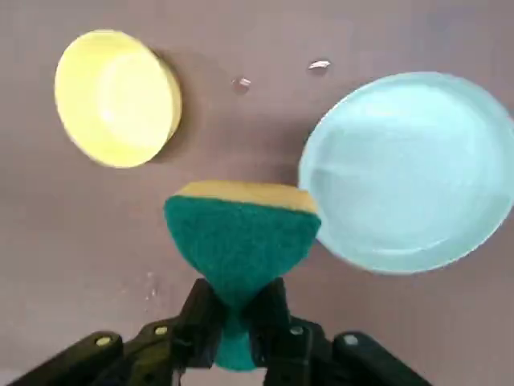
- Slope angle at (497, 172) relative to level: 29°
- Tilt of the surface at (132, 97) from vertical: 90°
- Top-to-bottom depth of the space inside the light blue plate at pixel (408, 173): 16 millimeters
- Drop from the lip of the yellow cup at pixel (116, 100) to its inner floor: 40 millimeters
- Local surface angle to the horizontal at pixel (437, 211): 4°
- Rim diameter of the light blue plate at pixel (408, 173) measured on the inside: 174 millimeters
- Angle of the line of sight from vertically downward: 22°
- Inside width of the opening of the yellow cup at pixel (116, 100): 111 millimeters
